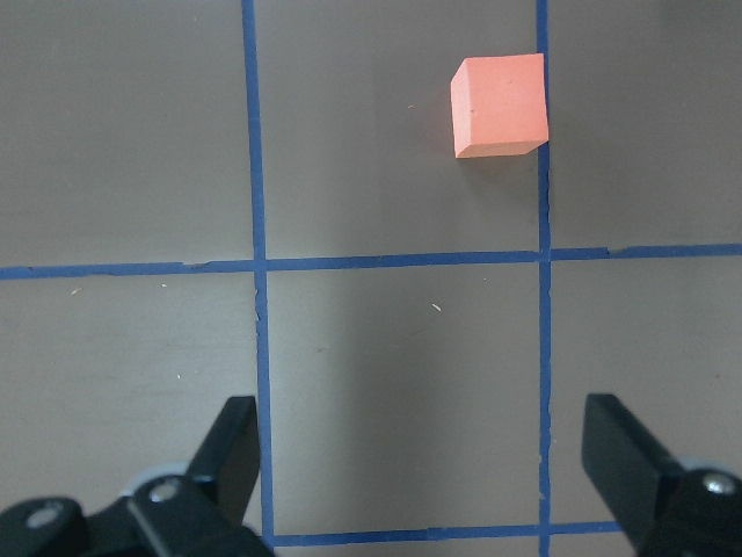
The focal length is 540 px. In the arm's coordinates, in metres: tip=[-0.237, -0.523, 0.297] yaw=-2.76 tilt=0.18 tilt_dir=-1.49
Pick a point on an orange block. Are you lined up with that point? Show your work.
Orange block: at (499, 98)
Spot straight below the gripper: (383, 310)
Offset right in the picture ≈ 0.083 m
Offset up in the picture ≈ 0.159 m
Picture right, in the arm's axes = (cos(yaw), sin(yaw)) = (cos(-2.76), sin(-2.76)) = (-0.928, -0.372)
Picture up, in the arm's axes = (-sin(yaw), cos(yaw)) = (0.372, -0.928)
Move = offset right × picture right + offset up × picture up = 0.083 × (-0.928, -0.372) + 0.159 × (0.372, -0.928) = (-0.018, -0.178) m
New position = tip + move = (-0.237, -0.523) + (-0.018, -0.178) = (-0.255, -0.701) m
Length of the move = √((-0.018)² + (-0.178)²) = 0.179 m
Lined up (within 0.02 m)? 0.179 ≥ 0.02, so no
